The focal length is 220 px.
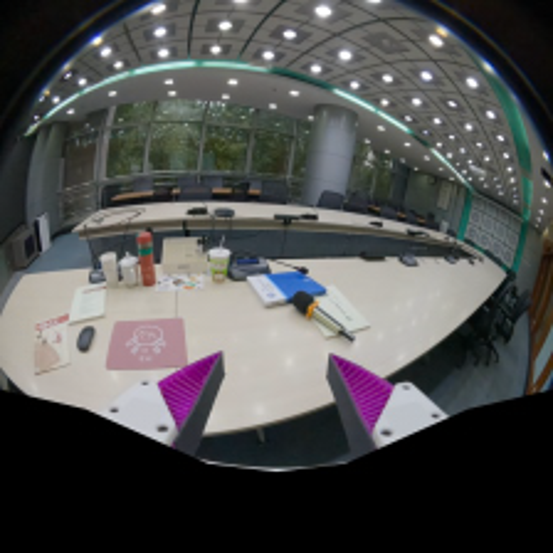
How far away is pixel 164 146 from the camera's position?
4.00 metres

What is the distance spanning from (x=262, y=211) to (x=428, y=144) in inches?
221.23

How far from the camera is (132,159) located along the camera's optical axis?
371.9 centimetres

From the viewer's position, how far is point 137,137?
3.48m

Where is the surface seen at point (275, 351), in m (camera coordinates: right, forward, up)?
(-0.005, 0.610, -0.224)

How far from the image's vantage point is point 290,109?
428.8cm

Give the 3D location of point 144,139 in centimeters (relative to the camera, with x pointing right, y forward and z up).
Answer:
(-319.2, 362.7, 328.3)

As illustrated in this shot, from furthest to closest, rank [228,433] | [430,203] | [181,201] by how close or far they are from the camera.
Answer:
1. [430,203]
2. [181,201]
3. [228,433]

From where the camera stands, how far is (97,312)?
0.57 meters

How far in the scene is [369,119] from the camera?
12.743 feet

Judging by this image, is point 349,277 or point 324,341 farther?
point 349,277

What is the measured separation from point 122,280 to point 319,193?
422.1 cm

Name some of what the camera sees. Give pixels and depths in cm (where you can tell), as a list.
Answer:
- small dark mouse (85, 339)
- red can (144, 250): 73.2 cm
- pale table (371, 317): 82.9 cm
- cup (218, 260): 85.3 cm
- pink square mouse mat (144, 344): 53.0 cm

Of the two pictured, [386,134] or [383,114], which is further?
[386,134]

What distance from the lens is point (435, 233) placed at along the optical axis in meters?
4.09

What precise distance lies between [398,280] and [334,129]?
3.93 meters

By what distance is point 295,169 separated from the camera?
5.80 meters

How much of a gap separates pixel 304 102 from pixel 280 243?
12.475ft
